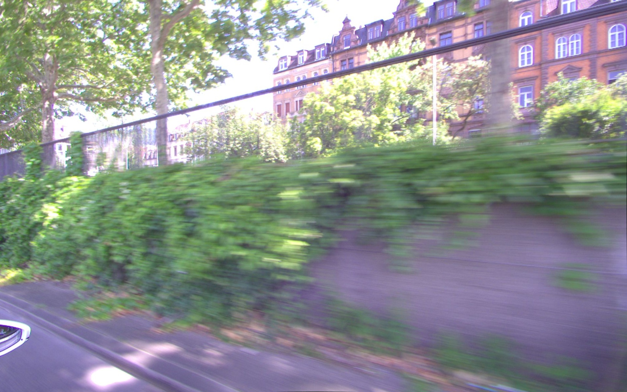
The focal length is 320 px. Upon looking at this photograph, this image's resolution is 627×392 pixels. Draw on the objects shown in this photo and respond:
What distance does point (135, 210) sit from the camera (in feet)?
14.3

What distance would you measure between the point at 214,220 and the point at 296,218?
2.81 ft

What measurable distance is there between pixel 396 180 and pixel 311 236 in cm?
84

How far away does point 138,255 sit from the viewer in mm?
3996

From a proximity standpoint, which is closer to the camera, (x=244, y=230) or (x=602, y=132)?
(x=244, y=230)

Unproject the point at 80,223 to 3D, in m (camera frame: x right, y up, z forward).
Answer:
(-4.00, -0.36, 5.48)

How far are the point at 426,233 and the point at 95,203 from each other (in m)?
4.94

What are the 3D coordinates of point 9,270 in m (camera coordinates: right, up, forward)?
(-5.55, -1.21, 5.86)

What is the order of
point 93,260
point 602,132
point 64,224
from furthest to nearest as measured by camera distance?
point 602,132, point 64,224, point 93,260

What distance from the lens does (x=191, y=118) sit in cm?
459

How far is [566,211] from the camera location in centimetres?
211

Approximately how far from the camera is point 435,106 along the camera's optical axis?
9.25 feet

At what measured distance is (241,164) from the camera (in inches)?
156

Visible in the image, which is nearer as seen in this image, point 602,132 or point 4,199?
point 4,199

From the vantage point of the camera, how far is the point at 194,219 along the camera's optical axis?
379 centimetres

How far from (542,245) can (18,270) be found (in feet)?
28.0

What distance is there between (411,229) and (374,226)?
1.28 feet

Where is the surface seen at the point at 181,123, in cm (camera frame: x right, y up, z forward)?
(-194, 110, 468)

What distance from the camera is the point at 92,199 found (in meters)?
5.08

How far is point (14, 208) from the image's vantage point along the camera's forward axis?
21.2ft

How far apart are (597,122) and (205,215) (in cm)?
2036

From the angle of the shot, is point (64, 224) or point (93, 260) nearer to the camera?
point (93, 260)

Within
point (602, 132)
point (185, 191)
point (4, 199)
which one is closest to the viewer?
point (185, 191)
